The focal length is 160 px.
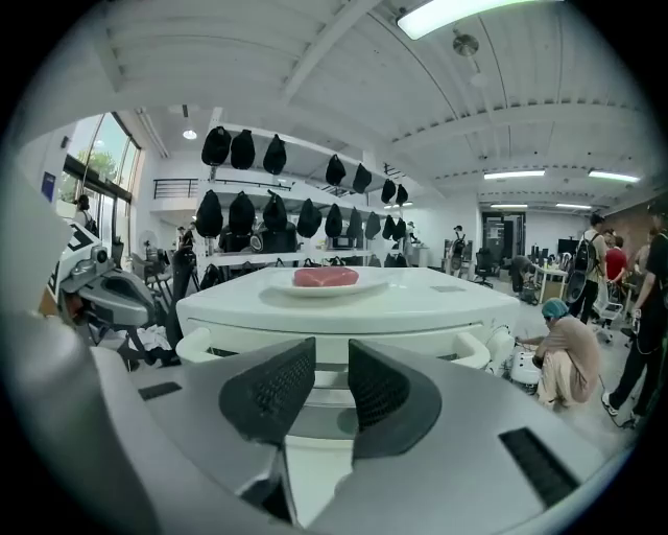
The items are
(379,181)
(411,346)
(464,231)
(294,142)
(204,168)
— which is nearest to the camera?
(411,346)

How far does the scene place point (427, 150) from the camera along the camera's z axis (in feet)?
7.754

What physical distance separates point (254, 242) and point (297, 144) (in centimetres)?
80.2

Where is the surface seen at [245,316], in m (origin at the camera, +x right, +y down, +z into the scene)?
(-0.086, 0.051, 0.137)

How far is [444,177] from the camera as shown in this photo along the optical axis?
3.339 metres

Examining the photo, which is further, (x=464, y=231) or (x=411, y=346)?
(x=464, y=231)

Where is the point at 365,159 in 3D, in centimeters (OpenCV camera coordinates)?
(51.0, -168.8, 225.9)

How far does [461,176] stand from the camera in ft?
9.945

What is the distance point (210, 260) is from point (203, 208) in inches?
11.40

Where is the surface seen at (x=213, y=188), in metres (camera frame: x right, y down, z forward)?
(-0.688, -0.428, 0.721)

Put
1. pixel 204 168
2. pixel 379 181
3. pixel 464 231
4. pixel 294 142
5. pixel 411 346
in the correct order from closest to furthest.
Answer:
pixel 411 346
pixel 204 168
pixel 294 142
pixel 379 181
pixel 464 231

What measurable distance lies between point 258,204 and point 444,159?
11.871 ft

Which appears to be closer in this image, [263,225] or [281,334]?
[281,334]

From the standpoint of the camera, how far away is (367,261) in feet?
5.095

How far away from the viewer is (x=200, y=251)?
2.380 feet

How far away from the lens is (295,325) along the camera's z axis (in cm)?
14.3

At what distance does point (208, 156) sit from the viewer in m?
0.643

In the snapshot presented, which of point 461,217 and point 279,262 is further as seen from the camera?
point 461,217

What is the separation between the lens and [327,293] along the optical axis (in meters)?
0.170

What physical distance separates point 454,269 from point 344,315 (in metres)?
5.014

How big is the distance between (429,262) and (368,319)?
5722 millimetres

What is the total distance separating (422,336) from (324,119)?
251.8cm

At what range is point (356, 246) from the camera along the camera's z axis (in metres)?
1.766
